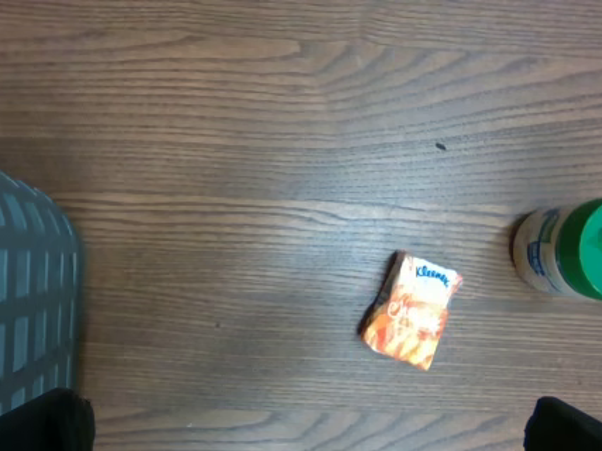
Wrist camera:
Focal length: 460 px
Input: Hey, how wide's the orange tissue pack at 409,312?
[1] 3.2 cm
[2] 8.1 cm
[3] 5.1 cm
Output: 3
Input: What would the orange tissue pack at 409,312 measure tip to tip?
[1] 12.2 cm
[2] 4.3 cm
[3] 20.6 cm
[4] 7.3 cm
Output: 4
Input: Which is nearer to the camera, would you say: the orange tissue pack at 409,312 or the jar at 597,248?
[1] the jar
[2] the orange tissue pack
Output: 1
